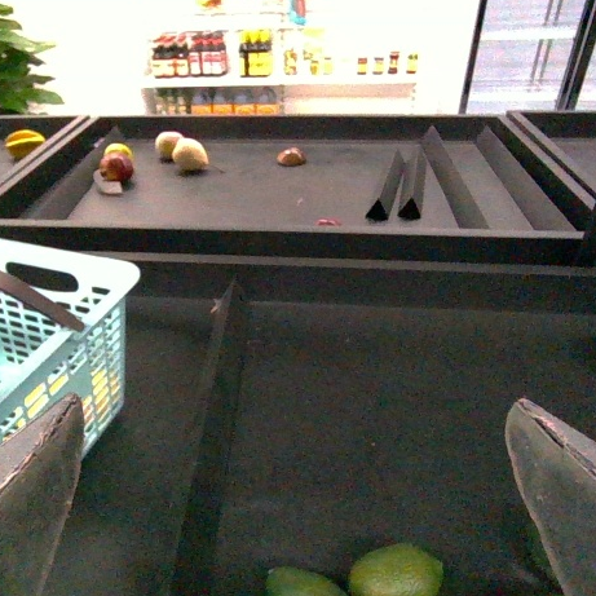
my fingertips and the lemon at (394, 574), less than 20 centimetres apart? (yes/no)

No.

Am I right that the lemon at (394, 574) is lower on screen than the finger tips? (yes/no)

Yes.

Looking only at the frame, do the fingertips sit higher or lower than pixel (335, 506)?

Higher.

